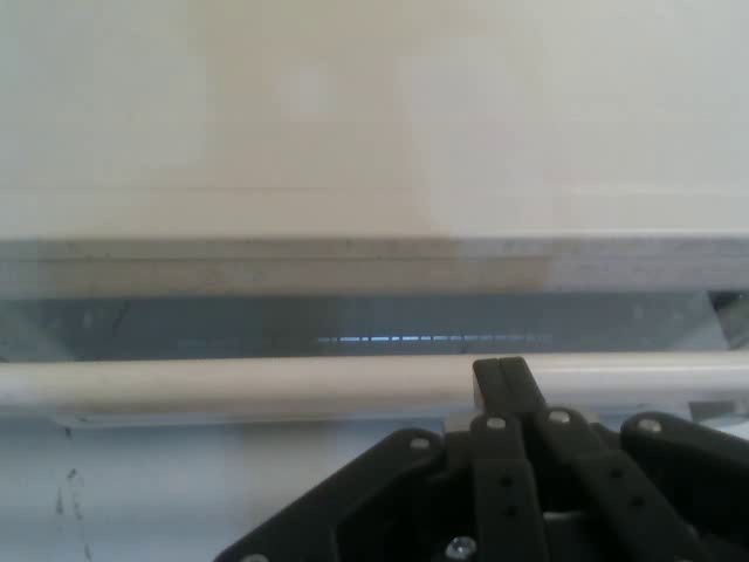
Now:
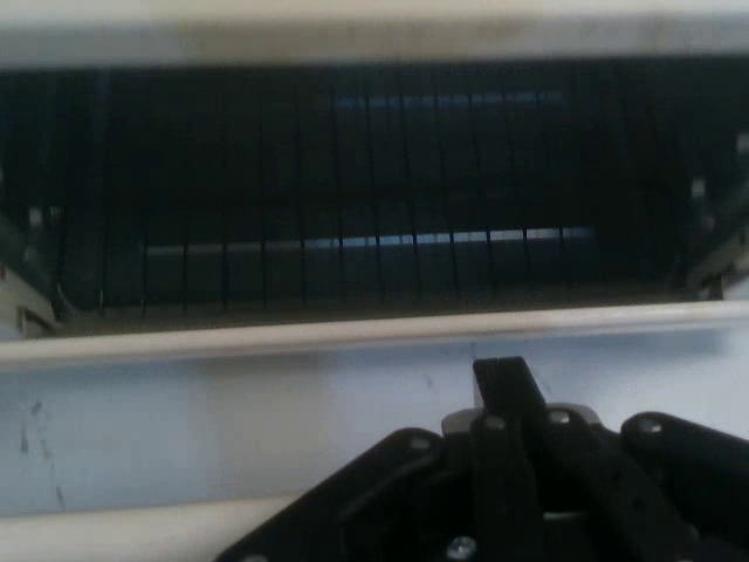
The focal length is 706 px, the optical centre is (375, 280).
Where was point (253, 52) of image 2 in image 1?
[282, 253]
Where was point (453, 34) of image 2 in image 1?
[419, 247]
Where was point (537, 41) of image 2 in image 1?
[477, 252]
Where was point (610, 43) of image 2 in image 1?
[528, 254]
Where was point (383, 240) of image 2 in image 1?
[375, 342]
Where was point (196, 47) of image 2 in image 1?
[244, 250]
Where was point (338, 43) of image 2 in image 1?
[341, 250]
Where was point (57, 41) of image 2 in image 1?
[150, 244]
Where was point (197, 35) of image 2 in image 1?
[245, 244]
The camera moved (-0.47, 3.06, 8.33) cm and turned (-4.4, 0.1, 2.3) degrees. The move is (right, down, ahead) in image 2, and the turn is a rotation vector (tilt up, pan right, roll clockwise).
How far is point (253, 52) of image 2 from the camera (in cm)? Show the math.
In image 1: (282, 253)
Lens distortion: small
Corrected for the turn = (282, 253) rotated by (4.4, -0.1, -2.3) degrees = (278, 202)
Disparity in y = 202 − 52 = 150 px
Pixels from centre = 202 − 280 = -78 px
Depth = (focal length × move down − pixels from centre × move ahead) ÷ disparity = (706 × 3.06 − (-78) × 8.33) ÷ 150 = (2160.36 − (-649.74)) ÷ 150 = 2810.1 ÷ 150 = 18.7 cm
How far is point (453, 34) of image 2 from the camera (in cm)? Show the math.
In image 1: (419, 247)
Lens distortion: small
Corrected for the turn = (419, 247) rotated by (4.4, -0.1, -2.3) degrees = (416, 191)
Disparity in y = 191 − 34 = 157 px
Pixels from centre = 191 − 280 = -89 px
Depth = (focal length × move down − pixels from centre × move ahead) ÷ disparity = (706 × 3.06 − (-89) × 8.33) ÷ 157 = (2160.36 − (-741.37)) ÷ 157 = 2901.73 ÷ 157 = 18.5 cm
